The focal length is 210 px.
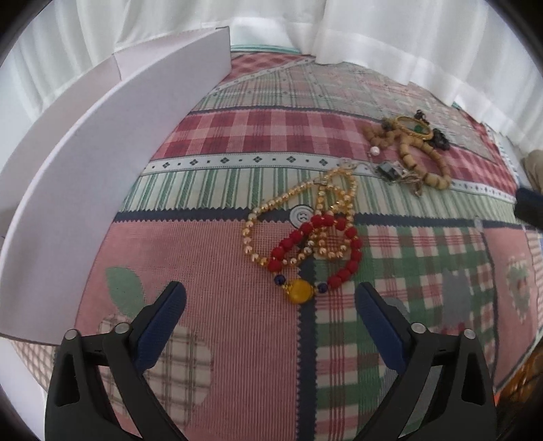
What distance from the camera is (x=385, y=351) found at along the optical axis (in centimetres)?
6.6

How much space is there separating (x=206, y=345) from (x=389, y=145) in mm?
279

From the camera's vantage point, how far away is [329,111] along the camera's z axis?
246mm

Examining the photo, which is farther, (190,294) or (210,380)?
(190,294)

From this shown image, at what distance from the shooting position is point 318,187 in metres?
0.18

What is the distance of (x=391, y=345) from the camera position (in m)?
0.06

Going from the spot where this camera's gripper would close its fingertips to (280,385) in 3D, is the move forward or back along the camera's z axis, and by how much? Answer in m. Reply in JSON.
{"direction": "back", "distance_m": 0.021}

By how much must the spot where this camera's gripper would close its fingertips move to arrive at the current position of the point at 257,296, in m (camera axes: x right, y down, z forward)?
(-0.008, 0.016, 0.010)

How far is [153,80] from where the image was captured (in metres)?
0.15

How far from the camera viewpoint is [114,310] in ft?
0.42

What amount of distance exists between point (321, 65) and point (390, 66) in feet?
0.56

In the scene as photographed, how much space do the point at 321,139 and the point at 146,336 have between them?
0.761 ft

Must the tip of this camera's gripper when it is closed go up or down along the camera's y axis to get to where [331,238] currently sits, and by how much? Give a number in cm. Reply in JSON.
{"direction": "up", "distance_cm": 2.4}

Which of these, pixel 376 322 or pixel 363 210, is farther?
pixel 363 210

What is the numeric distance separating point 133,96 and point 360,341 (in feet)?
0.93

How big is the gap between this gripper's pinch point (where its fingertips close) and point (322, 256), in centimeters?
4.9

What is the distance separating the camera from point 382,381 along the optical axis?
0.11 metres

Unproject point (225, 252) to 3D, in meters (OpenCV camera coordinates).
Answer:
(-0.033, 0.021, 0.155)

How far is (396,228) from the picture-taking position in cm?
16.7

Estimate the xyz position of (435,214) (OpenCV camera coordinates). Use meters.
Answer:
(0.180, -0.011, 0.175)

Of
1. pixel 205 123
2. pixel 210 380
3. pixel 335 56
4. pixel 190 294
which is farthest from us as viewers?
pixel 335 56

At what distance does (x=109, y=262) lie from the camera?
147 millimetres

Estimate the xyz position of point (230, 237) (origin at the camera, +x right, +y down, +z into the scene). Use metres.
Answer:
(-0.030, 0.010, 0.161)

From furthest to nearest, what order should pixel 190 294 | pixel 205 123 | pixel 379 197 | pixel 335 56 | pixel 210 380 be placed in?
pixel 335 56, pixel 205 123, pixel 379 197, pixel 190 294, pixel 210 380

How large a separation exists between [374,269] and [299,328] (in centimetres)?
7.5

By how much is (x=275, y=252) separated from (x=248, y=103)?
0.21m

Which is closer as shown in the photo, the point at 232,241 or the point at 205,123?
the point at 232,241
